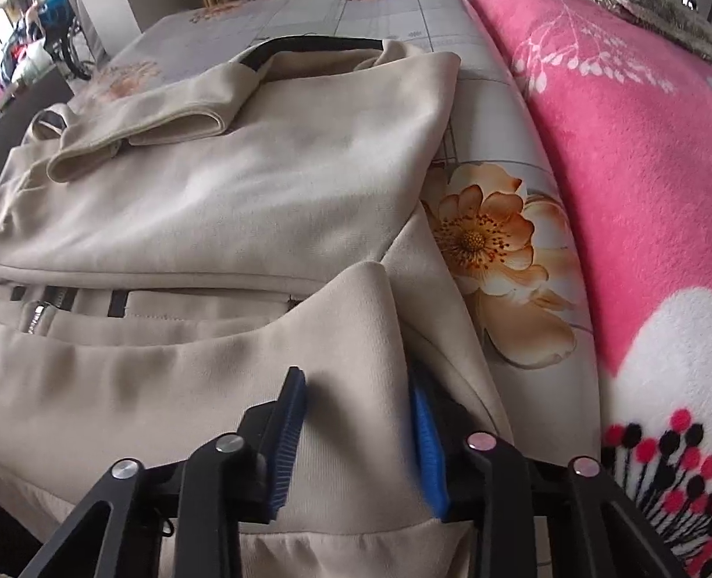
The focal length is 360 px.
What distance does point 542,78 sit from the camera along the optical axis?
0.779 feet

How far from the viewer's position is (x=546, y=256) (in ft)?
0.50

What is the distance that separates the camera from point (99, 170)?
0.22 metres

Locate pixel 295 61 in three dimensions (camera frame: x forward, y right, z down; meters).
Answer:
(0.229, -0.046, -0.172)

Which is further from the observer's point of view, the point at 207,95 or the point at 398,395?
the point at 207,95

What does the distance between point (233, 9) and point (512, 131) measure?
552 mm

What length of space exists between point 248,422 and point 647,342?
16.6 cm

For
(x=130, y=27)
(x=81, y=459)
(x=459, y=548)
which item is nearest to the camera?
(x=459, y=548)

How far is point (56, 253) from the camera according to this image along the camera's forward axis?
168 mm

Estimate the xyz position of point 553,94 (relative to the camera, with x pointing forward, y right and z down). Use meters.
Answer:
(0.223, 0.158, -0.155)

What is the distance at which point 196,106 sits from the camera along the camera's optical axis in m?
0.21

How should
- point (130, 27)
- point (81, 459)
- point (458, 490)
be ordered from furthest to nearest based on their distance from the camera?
point (130, 27), point (81, 459), point (458, 490)

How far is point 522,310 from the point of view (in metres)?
0.14

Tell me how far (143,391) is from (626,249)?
0.25 m

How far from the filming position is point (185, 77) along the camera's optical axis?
1.034 ft

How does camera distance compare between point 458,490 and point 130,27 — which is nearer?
point 458,490

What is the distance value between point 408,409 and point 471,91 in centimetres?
22.2

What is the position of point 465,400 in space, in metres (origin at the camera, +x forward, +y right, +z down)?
(0.107, 0.035, 0.036)

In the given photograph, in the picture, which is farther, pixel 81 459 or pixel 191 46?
pixel 191 46

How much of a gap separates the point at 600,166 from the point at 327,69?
20.7 cm

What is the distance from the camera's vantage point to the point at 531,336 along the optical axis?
0.444 ft

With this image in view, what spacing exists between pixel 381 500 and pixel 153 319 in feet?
0.45

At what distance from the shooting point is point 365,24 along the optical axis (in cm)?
33.0
